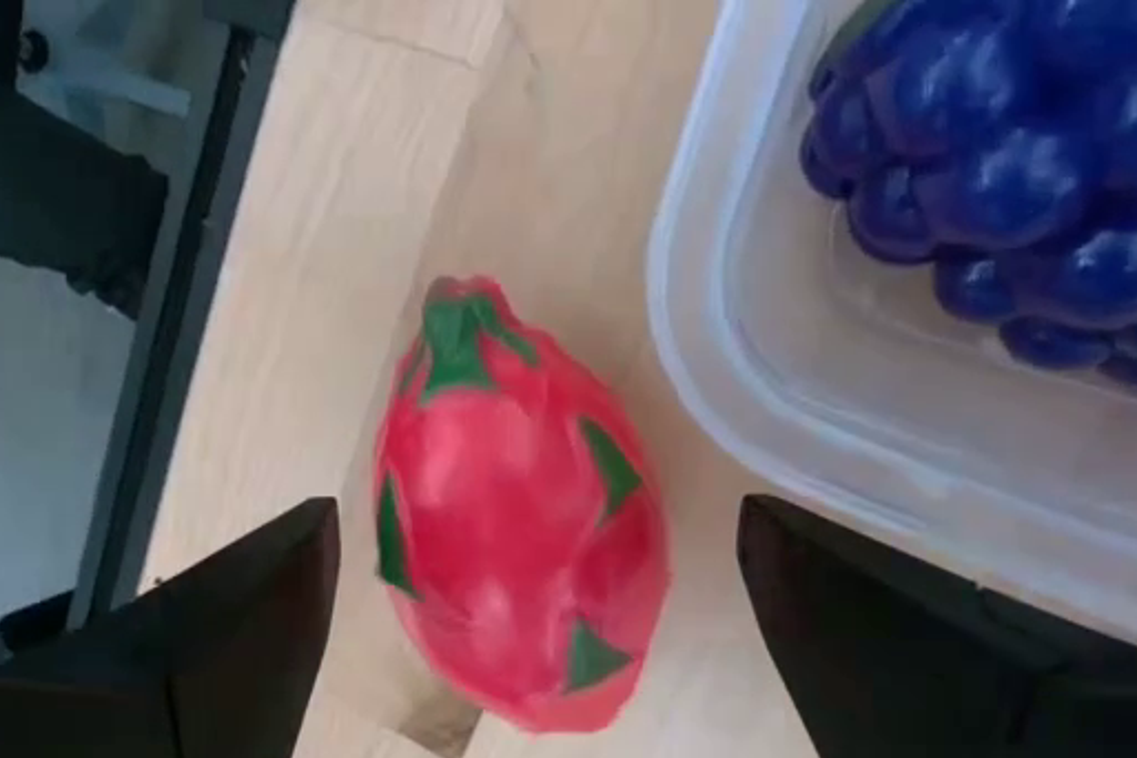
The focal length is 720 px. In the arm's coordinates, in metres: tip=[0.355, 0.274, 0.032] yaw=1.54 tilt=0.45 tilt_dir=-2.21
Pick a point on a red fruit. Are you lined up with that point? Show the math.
Red fruit: at (521, 535)
Where the gripper would land: (539, 524)
Error right in the image ≈ 0.000 m
Error up in the image ≈ 0.001 m
Image right, in the arm's axes = (cos(yaw), sin(yaw)) = (cos(1.54), sin(1.54)) = (0.031, 1.000)
Image up, in the arm's axes = (-sin(yaw), cos(yaw)) = (-1.000, 0.031)
Move = error right * image right + error up * image up = 0.000 * (0.031, 1.000) + 0.001 * (-1.000, 0.031) = (-0.001, 0.000) m
New position = tip + move = (0.355, 0.274) + (-0.001, 0.000) = (0.354, 0.274) m
Distance to move = sqrt((-0.001)^2 + 0.000^2) = 0.001 m
Lined up (within 0.02 m)? 0.001 < 0.02, so yes
